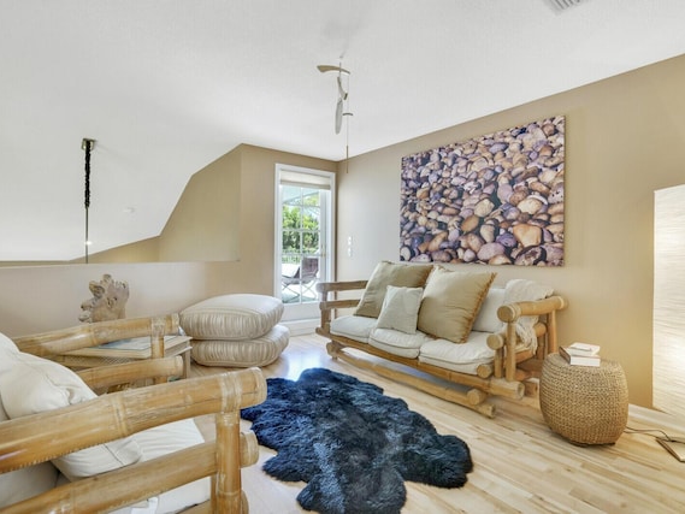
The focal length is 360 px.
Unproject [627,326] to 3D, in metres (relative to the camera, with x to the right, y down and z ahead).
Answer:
(1.96, 0.48, 2.36)

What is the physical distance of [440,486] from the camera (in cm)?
168

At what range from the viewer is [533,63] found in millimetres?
2289

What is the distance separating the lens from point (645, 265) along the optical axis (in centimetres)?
227

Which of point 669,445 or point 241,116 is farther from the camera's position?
point 241,116

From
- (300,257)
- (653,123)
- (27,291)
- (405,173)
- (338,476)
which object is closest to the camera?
(338,476)

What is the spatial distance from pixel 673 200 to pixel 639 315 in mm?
821

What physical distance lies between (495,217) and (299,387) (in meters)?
2.20

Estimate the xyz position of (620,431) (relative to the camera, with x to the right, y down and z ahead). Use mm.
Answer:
(1565, 982, 1936)

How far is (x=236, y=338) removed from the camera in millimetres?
3370

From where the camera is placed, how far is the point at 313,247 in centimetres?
495

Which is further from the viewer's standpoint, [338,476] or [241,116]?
[241,116]

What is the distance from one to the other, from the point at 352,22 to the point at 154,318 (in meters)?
1.83

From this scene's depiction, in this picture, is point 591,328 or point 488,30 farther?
point 591,328

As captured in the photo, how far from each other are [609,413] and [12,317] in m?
4.15

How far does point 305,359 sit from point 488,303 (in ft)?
6.17

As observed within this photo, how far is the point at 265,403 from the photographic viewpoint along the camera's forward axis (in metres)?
2.56

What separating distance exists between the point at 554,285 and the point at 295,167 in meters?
3.27

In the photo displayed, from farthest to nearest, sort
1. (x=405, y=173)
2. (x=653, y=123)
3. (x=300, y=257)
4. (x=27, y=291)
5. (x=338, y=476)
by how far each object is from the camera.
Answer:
1. (x=300, y=257)
2. (x=405, y=173)
3. (x=27, y=291)
4. (x=653, y=123)
5. (x=338, y=476)

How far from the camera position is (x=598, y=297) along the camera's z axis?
250cm

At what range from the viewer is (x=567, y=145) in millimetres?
2672

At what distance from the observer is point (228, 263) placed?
420 centimetres

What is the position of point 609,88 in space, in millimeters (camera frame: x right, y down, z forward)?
(1901, -1197, 2451)
